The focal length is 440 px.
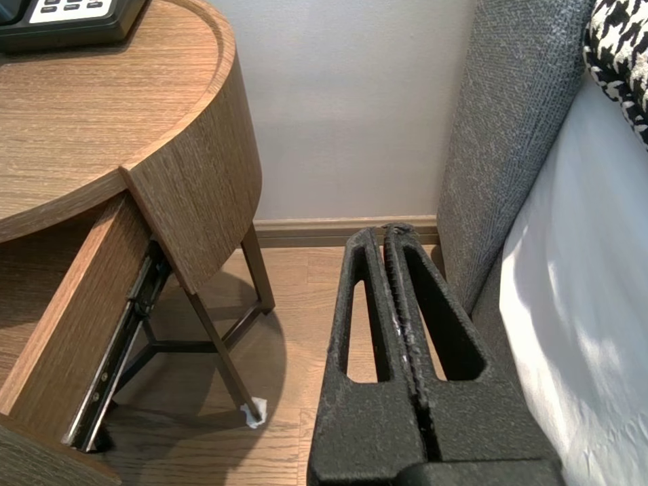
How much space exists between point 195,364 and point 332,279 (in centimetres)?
38.5

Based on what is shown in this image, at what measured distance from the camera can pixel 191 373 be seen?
961 millimetres

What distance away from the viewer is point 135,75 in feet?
1.221

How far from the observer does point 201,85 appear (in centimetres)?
35.8

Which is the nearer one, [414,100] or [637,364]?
[637,364]

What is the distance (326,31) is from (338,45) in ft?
0.085

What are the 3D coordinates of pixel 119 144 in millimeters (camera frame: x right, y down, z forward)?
(-147, -70, 313)

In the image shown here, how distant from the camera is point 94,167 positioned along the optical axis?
30.0 centimetres

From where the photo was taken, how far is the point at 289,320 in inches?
41.74

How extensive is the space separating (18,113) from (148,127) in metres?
0.122

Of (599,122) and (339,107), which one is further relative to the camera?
(339,107)

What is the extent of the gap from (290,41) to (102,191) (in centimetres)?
42.8

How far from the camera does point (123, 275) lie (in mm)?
337

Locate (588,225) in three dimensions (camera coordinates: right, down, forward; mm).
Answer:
(204, -14, 346)

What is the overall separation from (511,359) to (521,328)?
52mm

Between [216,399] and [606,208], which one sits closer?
[606,208]

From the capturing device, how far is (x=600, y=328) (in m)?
0.350

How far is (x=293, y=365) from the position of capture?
977mm

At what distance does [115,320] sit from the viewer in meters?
0.335

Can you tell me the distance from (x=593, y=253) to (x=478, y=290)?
29.0 cm

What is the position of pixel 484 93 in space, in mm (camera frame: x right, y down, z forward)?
(174, -163, 487)
